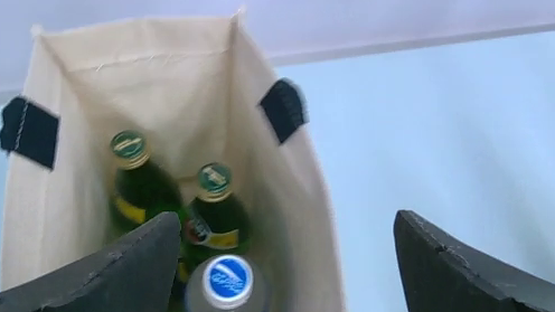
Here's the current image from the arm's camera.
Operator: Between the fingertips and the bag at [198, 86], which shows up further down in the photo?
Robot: the fingertips
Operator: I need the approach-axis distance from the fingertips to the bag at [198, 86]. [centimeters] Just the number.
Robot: 18.9
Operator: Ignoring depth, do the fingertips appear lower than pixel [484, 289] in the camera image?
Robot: no
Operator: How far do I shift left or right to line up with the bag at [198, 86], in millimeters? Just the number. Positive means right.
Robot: -71
